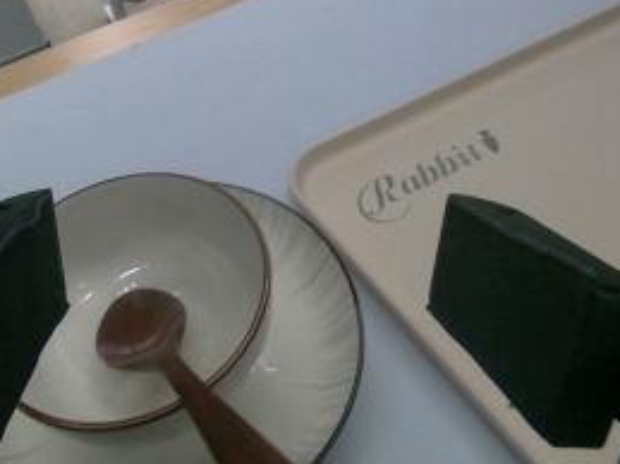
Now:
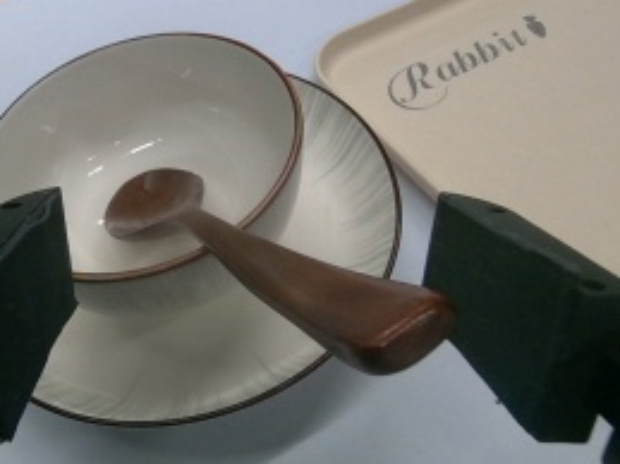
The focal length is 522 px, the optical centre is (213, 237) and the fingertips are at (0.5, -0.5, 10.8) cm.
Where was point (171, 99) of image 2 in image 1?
[156, 229]
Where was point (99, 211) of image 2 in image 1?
[89, 335]
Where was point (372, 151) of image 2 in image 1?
[339, 275]
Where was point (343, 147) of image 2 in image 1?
[314, 268]
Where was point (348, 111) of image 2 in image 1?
[317, 233]
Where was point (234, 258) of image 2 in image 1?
[204, 424]
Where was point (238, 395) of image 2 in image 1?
out of view
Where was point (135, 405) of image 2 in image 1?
out of view
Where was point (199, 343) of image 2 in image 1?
[181, 462]
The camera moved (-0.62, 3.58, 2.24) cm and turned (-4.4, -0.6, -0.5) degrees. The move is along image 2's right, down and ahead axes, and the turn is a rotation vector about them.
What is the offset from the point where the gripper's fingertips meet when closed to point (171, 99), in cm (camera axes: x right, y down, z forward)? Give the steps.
Match in image 1: (156, 229)
Lens distortion: small
Without the rotation = (156, 229) rotated by (4.4, 0.6, 0.5) degrees = (162, 188)
Shift in y = 188 - 99 = 89 px
Pixels from centre = 188 - 237 = -49 px
Depth = (focal length * move down - pixels from centre * move ahead) / shift = (522 * 3.58 - (-49) * 2.24) / 89 = (1868.76 - (-109.76)) / 89 = 1978.52 / 89 = 22.2 cm
Right of the camera = (x - centre x) * depth / focal length = (171 - 213) * 22.2 / 522 = -1.8 cm
Down from the camera = (y - centre y) * depth / focal length = (99 - 237) * 22.2 / 522 = -5.9 cm
From the fingertips = (right, down, depth) - fingertips = (-1.8, -5.9, 22.2) - (0.5, -0.5, 10.8) = (-2.3, -5.4, 11.4) cm
If I closed now, would that point be between the fingertips? no
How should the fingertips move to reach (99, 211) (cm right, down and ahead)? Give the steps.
Match in image 1: (89, 335)
Lens distortion: small
Without the rotation = (89, 335) rotated by (4.4, 0.6, 0.5) degrees = (95, 293)
Shift in y = 293 - 211 = 82 px
Pixels from centre = 293 - 237 = 56 px
Depth = (focal length * move down - pixels from centre * move ahead) / shift = (522 * 3.58 - 56 * 2.24) / 82 = (1868.76 - 125.44) / 82 = 1743.32 / 82 = 21.3 cm
Right of the camera = (x - centre x) * depth / focal length = (99 - 213) * 21.3 / 522 = -4.7 cm
Down from the camera = (y - centre y) * depth / focal length = (211 - 237) * 21.3 / 522 = -1.1 cm
From the fingertips = (right, down, depth) - fingertips = (-4.7, -1.1, 21.3) - (0.5, -0.5, 10.8) = (-5.2, -0.6, 10.5) cm
If I closed now, would that point be between the fingertips? no
